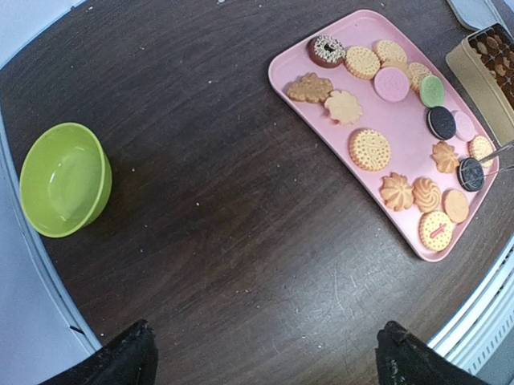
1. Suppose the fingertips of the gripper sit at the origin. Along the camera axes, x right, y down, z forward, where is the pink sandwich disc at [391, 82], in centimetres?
(15.4, -19.7, 19.0)
